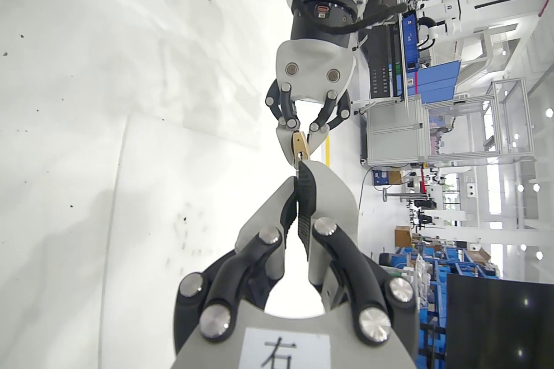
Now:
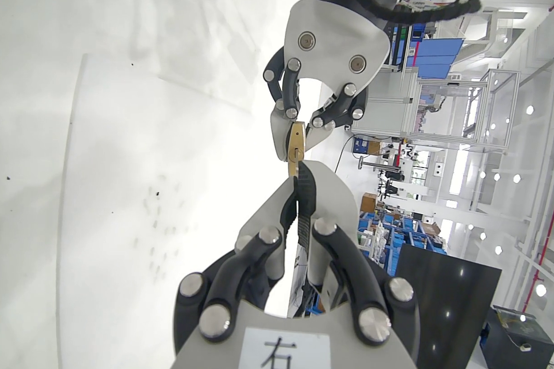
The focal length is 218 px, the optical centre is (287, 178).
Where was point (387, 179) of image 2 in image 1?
[418, 209]
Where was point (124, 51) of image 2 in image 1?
[155, 106]
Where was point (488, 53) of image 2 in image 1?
[489, 68]
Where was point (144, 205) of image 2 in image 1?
[174, 228]
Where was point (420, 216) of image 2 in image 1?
[464, 244]
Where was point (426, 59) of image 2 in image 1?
[428, 86]
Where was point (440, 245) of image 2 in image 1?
[493, 273]
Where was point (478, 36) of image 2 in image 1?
[475, 55]
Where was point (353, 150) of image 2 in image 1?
[374, 182]
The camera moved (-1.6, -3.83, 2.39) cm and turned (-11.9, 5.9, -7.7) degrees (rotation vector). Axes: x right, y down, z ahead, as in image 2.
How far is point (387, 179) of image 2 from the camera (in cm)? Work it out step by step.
Same point in image 1: (418, 209)
Lens distortion: small
With the camera's turn undone = (418, 209) rotated by (11.9, -5.9, 7.7) degrees = (386, 178)
Parallax in x = 386 - 387 = -1 px, too small to triangulate
Depth ≈ 640.7 cm
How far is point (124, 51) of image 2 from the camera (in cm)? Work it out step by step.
Same point in image 1: (155, 106)
Lens distortion: too large to triangulate
Depth ≈ 17.1 cm
